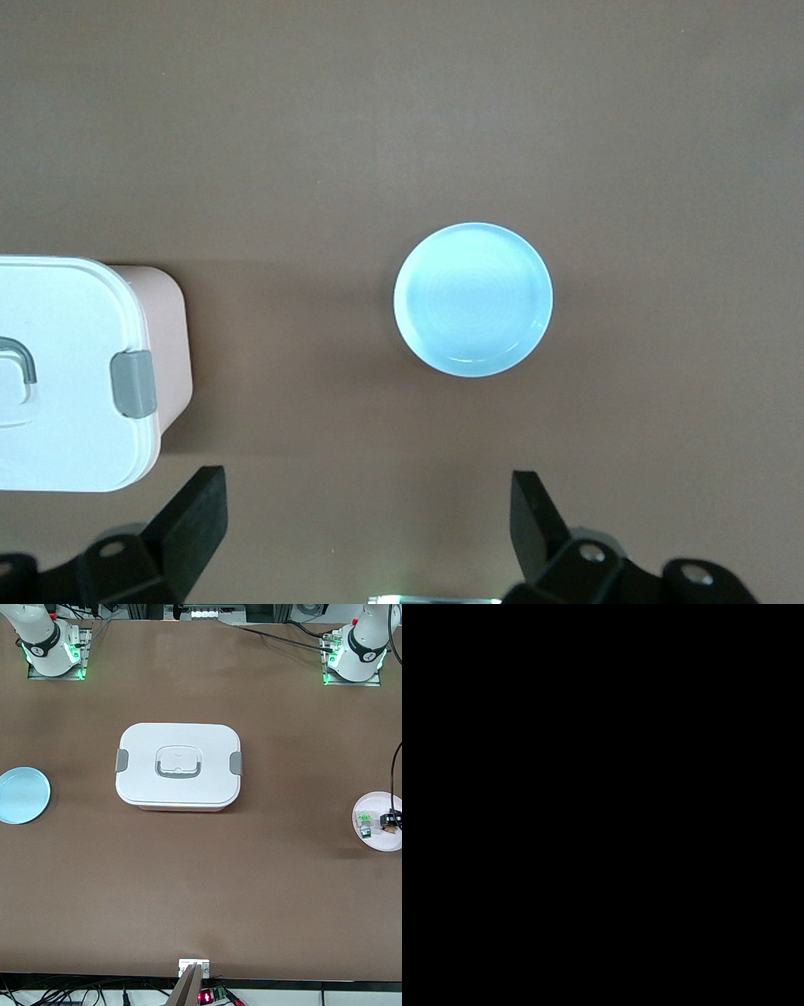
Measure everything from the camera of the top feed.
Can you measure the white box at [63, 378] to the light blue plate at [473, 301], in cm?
about 43.3 cm
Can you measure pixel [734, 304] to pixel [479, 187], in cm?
about 33.3 cm
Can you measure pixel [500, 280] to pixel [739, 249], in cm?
about 27.6 cm
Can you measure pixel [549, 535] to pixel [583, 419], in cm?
about 53.8 cm
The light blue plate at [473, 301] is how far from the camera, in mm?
about 583 mm
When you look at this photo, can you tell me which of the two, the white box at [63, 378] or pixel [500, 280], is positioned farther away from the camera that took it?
pixel [500, 280]
